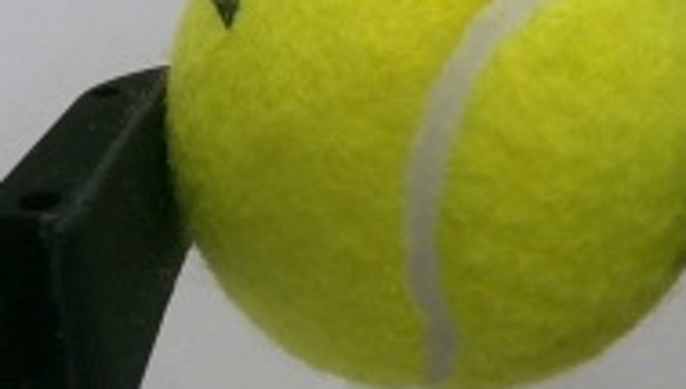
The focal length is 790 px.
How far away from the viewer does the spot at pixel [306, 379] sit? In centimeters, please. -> Roughly 19.9 centimeters from the viewpoint.
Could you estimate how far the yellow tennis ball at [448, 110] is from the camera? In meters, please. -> About 0.076 meters from the camera.
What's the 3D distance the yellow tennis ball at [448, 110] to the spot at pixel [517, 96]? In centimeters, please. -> Just about 0.7 centimeters.
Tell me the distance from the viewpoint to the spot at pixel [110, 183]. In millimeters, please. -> I'd say 84 millimeters.
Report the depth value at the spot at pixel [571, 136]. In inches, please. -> It's about 3.0 inches away.
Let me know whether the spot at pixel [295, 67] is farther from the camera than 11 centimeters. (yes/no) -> no
